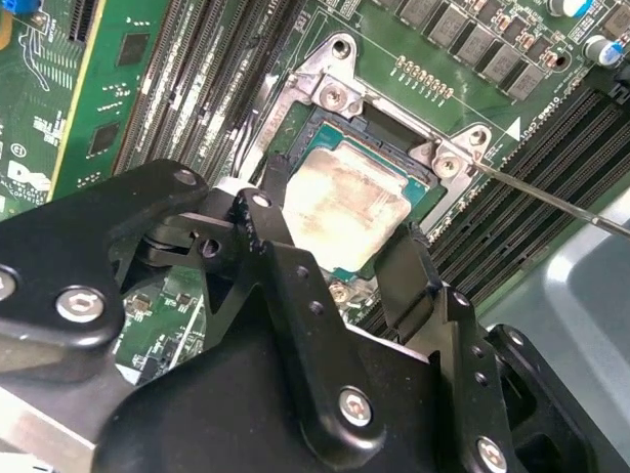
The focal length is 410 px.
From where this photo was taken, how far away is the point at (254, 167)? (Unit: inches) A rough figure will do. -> 6 inches.
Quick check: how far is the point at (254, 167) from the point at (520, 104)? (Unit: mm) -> 93 millimetres.
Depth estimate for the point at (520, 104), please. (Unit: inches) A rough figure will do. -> 5 inches.
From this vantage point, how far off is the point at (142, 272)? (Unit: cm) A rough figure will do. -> 10 centimetres.
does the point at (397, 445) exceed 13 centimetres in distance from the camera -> No.
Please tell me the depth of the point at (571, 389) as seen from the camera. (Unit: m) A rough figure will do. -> 0.14 metres.
